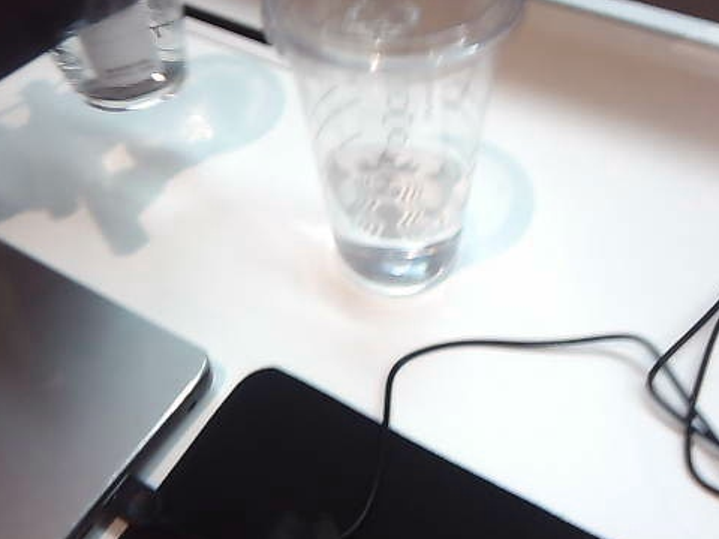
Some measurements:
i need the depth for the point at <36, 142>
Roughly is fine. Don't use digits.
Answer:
forty-three centimetres
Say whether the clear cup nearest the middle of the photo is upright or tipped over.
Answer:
It is standing upright.
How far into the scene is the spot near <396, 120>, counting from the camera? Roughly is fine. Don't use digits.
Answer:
twenty-five centimetres
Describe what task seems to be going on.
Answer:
It's not clear, but the camera may be approaching the clear plastic cups on the white table.
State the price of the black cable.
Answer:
Can't tell from the photo.
